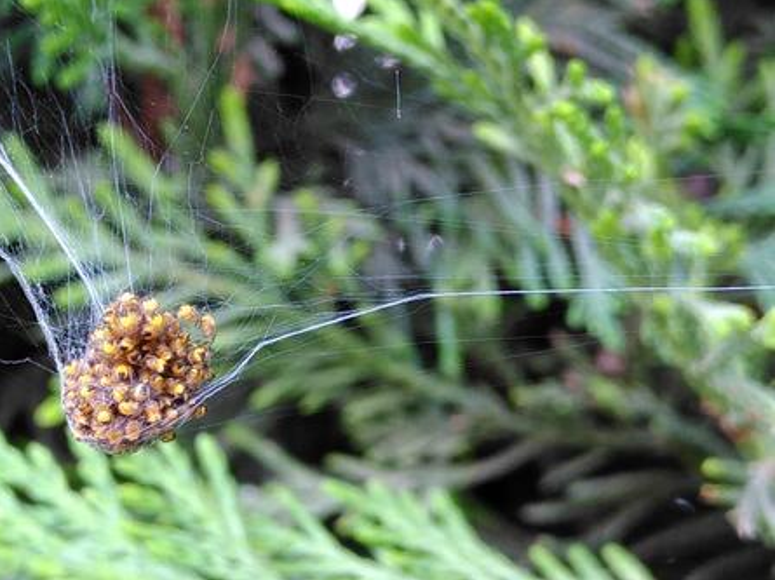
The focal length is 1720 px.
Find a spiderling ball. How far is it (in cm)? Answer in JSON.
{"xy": [138, 375], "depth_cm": 18.7}
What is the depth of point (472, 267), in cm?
24.3
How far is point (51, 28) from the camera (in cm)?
22.7
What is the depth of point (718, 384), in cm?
21.4
